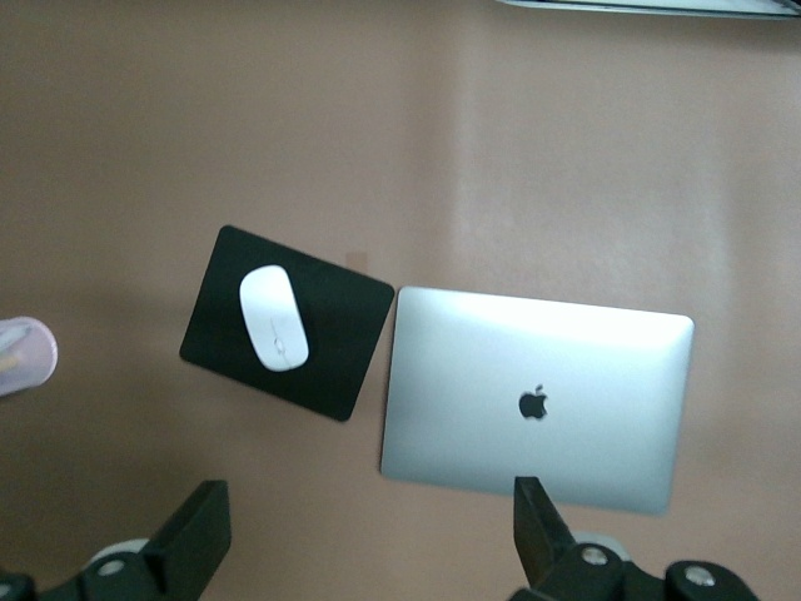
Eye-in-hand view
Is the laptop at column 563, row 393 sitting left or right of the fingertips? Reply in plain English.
Relative to my fingers, the laptop at column 563, row 393 is on my right.

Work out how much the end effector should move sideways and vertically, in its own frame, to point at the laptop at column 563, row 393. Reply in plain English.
In the gripper's own frame, pointing the fingers straight at the laptop at column 563, row 393 calls for a shift of 6.9 inches right and 2.3 inches down.

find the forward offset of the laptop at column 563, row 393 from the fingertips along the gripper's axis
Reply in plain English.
For the fingertips to be even with the laptop at column 563, row 393, the arm must advance 13.3 inches.

